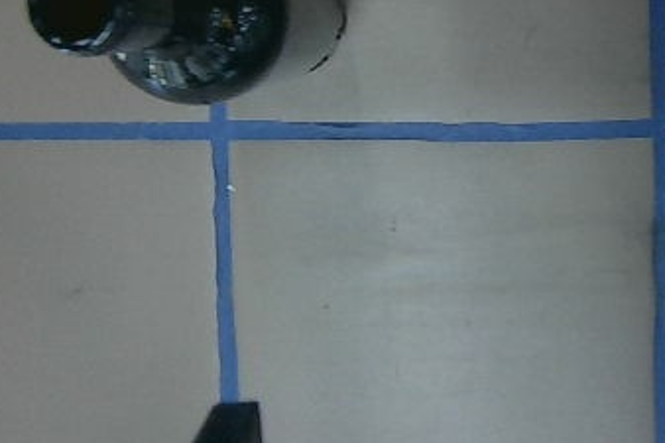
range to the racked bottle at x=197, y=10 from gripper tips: 0.200m
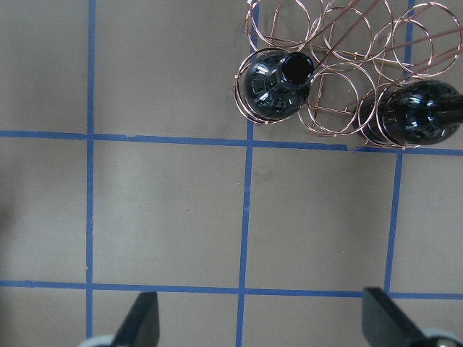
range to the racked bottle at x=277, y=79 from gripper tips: 0.183m
